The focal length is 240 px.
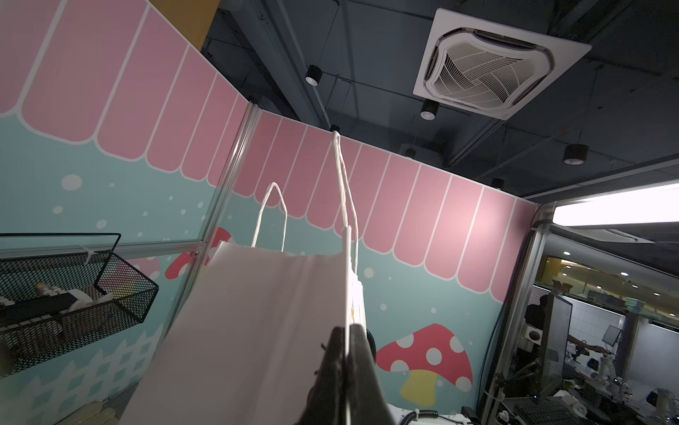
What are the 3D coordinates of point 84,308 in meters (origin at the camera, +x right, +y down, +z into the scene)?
(-0.410, 0.152, 0.376)

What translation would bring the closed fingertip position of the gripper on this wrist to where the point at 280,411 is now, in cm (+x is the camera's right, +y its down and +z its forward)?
(-2.6, 2.9, 0.3)

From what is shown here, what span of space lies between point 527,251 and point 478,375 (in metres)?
0.38

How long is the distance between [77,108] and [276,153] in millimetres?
487

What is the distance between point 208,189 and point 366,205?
541 mm

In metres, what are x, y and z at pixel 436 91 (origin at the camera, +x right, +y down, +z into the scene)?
(0.894, -1.025, 2.276)

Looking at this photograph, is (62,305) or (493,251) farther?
(493,251)

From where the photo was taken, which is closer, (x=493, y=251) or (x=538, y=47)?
(x=493, y=251)

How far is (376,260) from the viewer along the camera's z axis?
2.539 ft

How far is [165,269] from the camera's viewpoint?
2.422 feet

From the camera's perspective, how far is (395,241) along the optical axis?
0.77m

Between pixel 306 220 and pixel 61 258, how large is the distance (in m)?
0.55

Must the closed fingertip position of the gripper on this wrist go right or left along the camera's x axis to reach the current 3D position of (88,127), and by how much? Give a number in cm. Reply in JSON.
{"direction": "left", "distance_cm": 49.3}

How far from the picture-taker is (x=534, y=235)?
2.315 ft

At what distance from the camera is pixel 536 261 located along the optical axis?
699mm

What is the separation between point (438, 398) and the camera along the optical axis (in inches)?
28.09

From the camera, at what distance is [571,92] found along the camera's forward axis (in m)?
2.63

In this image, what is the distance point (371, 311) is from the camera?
76.2cm

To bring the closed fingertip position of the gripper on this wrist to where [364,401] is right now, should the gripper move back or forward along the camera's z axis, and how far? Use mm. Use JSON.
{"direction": "back", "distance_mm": 33}

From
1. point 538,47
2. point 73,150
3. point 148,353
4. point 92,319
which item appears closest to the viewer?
point 92,319

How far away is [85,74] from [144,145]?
0.16m

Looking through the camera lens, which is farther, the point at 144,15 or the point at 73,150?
the point at 144,15

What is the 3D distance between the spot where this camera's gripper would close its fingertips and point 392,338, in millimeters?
750

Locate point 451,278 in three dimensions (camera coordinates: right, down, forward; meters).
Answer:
(0.339, 0.210, 0.742)

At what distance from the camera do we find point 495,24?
59.01 inches

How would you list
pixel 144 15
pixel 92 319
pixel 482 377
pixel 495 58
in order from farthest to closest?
1. pixel 495 58
2. pixel 482 377
3. pixel 144 15
4. pixel 92 319

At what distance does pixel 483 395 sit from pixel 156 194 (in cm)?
106.2
